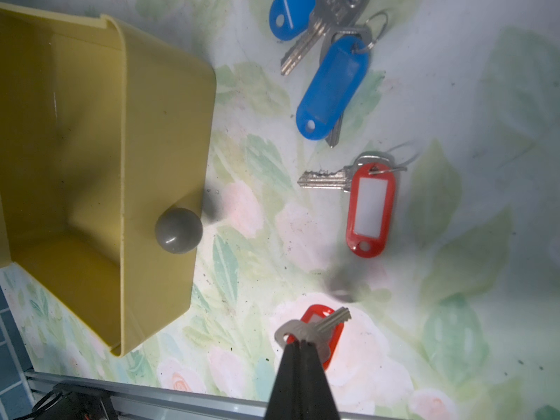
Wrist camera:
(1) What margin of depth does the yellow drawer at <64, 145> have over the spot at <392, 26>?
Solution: around 6.0 inches
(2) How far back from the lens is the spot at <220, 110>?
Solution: around 6.4 inches
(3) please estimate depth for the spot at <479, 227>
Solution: around 4.1 inches
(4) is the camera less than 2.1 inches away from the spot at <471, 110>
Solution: no
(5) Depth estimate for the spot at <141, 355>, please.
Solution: around 11.1 inches
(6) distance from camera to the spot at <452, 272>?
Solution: around 4.4 inches
